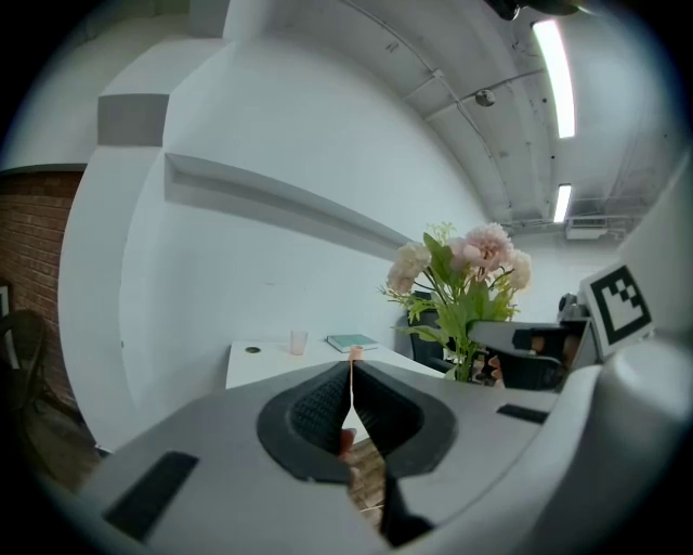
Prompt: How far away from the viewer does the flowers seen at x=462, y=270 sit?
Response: 158 mm

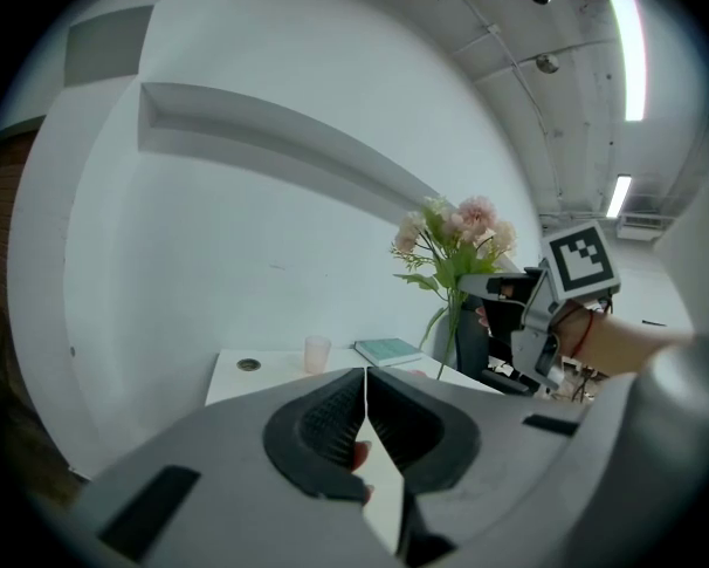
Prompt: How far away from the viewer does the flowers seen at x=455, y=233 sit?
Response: 219 mm

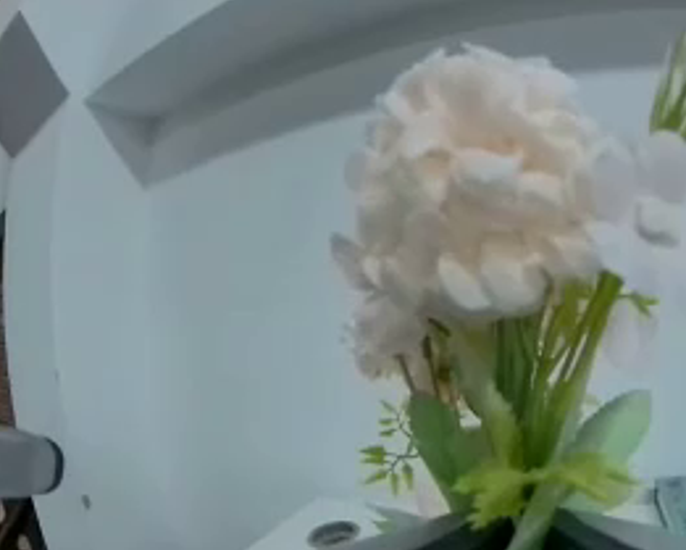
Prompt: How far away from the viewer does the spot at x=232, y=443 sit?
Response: 729 mm

